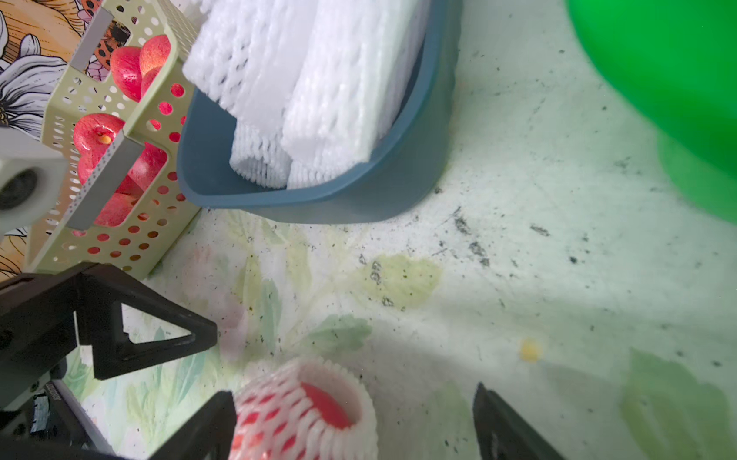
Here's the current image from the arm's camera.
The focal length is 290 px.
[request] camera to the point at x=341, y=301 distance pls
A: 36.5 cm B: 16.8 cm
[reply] B
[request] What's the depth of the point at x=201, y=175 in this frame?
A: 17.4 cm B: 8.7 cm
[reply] A
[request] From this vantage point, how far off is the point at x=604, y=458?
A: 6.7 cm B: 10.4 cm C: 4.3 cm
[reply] B
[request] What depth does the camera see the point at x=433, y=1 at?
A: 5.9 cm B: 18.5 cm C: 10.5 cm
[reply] C
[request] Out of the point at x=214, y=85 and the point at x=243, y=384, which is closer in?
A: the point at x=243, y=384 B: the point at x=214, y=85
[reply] B
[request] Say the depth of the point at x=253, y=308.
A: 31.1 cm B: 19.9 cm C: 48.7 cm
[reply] B
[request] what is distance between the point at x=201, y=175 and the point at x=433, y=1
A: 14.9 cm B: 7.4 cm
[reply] A
